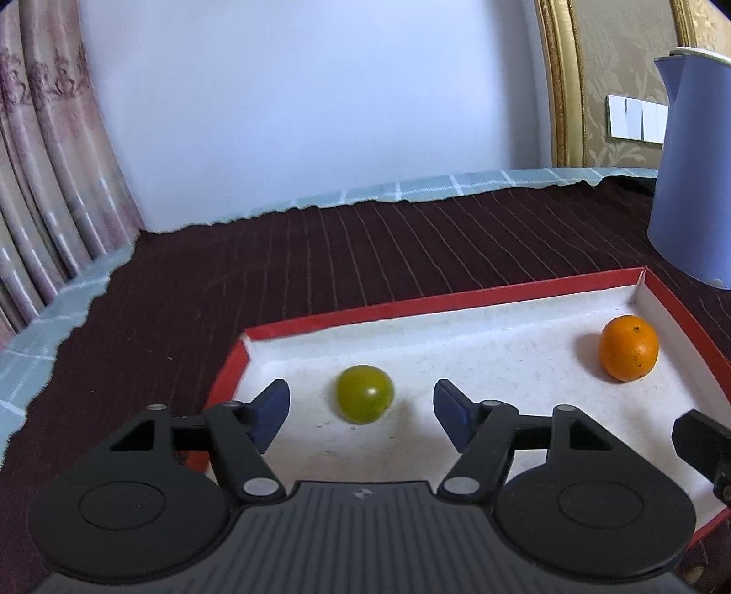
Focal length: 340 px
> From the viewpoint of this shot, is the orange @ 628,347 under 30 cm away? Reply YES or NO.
YES
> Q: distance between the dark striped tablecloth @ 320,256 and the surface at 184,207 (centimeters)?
77.2 cm
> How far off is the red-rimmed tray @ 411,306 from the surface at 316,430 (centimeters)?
10.1 cm
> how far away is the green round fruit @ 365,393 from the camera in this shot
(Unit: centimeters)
18.4 cm
